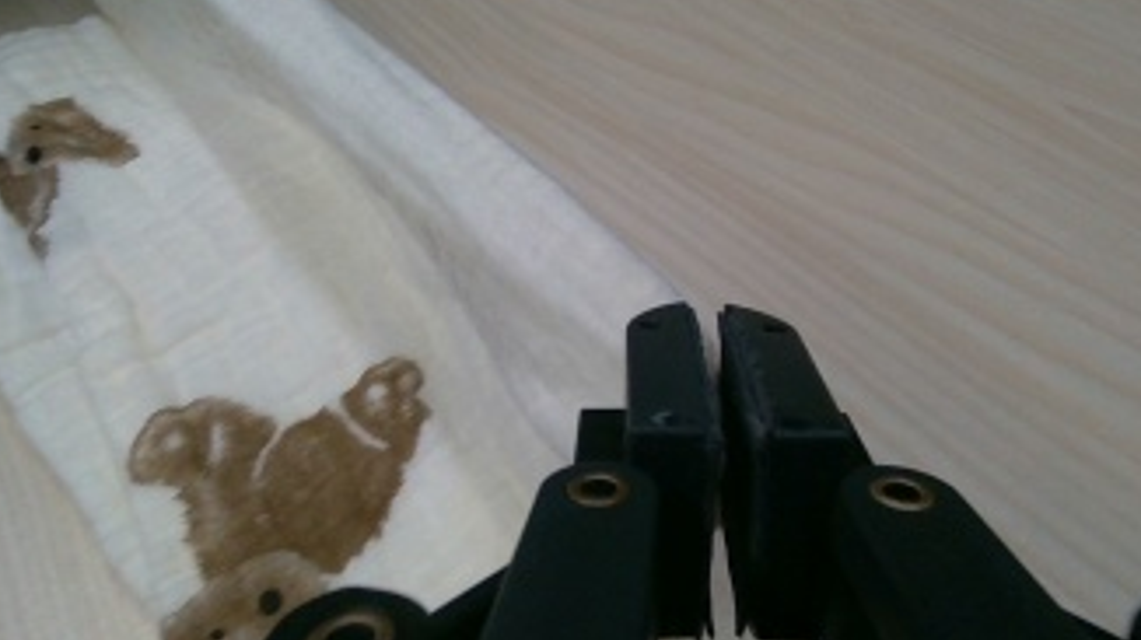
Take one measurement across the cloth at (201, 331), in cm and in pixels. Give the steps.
Physical span ≈ 12.5 cm
Edges: (72, 488), (415, 73)
Apparent span = √((415 − 72)² + (488 − 73)²) = 538 px
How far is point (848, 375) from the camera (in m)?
0.18
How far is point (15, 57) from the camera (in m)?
0.27
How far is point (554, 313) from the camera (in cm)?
14.2
